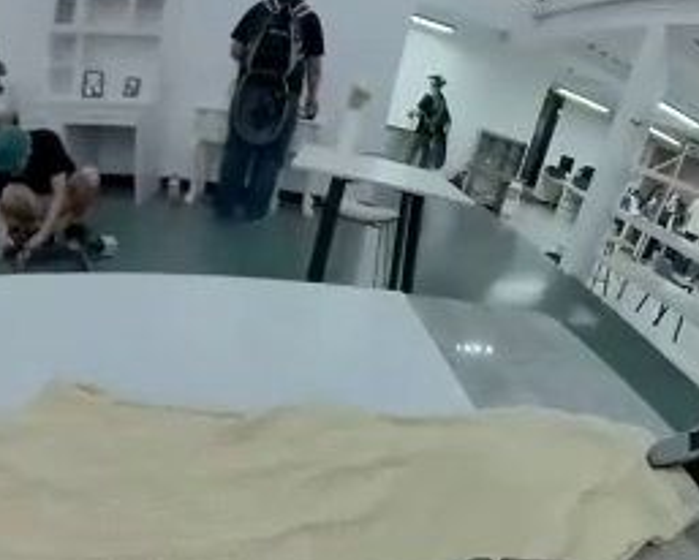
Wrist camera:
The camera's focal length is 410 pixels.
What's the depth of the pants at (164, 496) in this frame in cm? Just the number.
29.9

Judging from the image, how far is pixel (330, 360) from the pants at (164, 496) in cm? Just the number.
24.3

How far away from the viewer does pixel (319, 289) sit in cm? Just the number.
66.6

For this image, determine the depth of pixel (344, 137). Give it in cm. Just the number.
201.1

